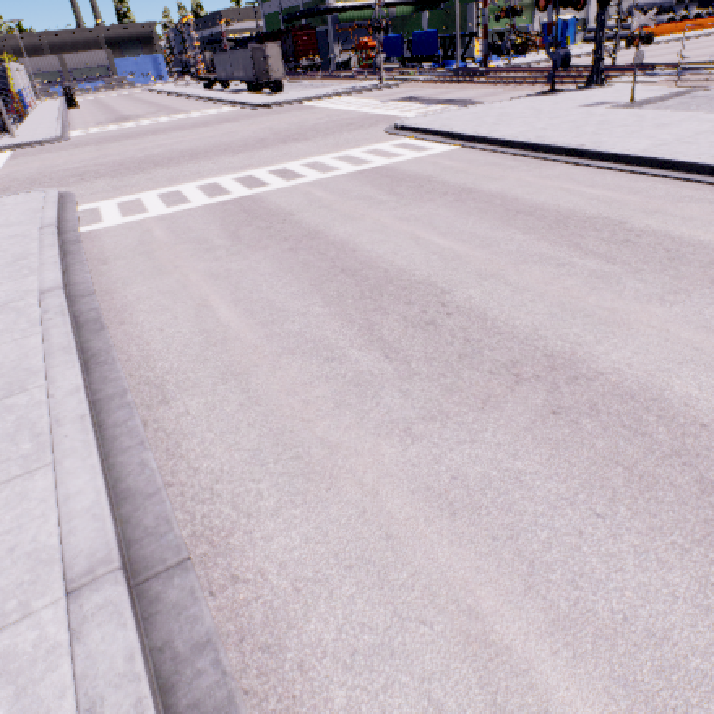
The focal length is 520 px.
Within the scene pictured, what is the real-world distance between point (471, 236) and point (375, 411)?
476 centimetres

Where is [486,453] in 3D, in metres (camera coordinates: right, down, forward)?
(1.06, 0.77, 4.39)

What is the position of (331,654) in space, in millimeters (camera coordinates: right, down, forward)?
(-147, 1699, 3195)

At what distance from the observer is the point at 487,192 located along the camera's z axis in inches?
420

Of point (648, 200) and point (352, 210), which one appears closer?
point (648, 200)

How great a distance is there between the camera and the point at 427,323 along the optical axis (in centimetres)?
629

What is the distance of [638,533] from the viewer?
11.9 feet

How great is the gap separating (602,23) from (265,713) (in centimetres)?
2454

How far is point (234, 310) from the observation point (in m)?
7.14

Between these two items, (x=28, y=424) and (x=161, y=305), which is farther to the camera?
(x=161, y=305)

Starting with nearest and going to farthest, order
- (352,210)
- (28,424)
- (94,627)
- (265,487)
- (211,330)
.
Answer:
(94,627)
(265,487)
(28,424)
(211,330)
(352,210)

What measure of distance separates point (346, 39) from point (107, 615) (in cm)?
6655

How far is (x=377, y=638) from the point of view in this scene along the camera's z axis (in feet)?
10.6

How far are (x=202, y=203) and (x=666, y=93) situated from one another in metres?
16.9

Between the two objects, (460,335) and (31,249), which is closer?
(460,335)

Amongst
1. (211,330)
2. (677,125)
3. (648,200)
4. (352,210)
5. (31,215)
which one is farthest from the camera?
(677,125)

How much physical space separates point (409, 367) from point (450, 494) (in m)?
1.75

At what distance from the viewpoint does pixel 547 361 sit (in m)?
5.39

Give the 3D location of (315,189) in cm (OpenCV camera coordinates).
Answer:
(-102, -418, 1243)

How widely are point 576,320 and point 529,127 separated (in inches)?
449

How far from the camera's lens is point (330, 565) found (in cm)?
368

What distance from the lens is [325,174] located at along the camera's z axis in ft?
45.0

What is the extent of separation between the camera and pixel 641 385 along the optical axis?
4.91 metres
